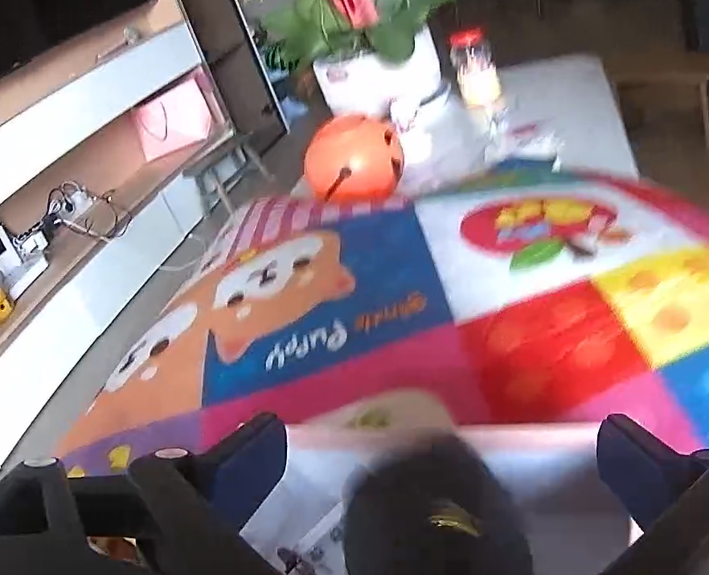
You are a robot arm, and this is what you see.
> At what distance from the camera does point <618, 427> appear? Use a full sentence.
Point <618, 427> is at a depth of 11.0 cm.
> Which is at less depth: point <568, 409> or point <683, 20>? Use a full sentence.
Of the two, point <568, 409> and point <683, 20>, the one nearest the camera is point <568, 409>.
> What is the depth value of point <167, 503>? Use a full sentence.
Point <167, 503> is at a depth of 7.9 cm.
